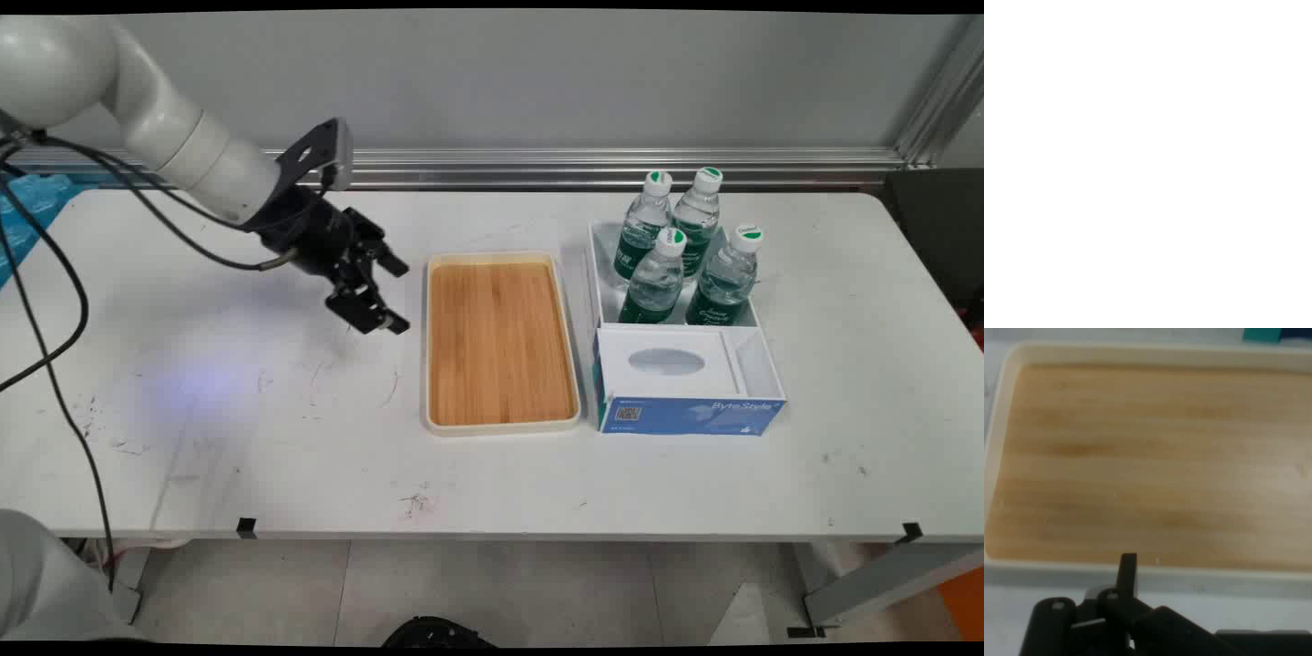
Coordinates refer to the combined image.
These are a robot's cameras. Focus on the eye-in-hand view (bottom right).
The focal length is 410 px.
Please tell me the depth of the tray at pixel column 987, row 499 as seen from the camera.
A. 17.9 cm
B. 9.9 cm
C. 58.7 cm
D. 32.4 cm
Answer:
D
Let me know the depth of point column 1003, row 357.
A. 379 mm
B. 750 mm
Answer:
A
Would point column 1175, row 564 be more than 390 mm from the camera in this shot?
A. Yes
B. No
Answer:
B
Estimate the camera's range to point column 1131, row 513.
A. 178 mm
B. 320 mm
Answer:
B
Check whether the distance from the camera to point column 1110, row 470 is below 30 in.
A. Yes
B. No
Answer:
A
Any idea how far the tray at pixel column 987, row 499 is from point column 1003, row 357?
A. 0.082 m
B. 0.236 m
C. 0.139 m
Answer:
C
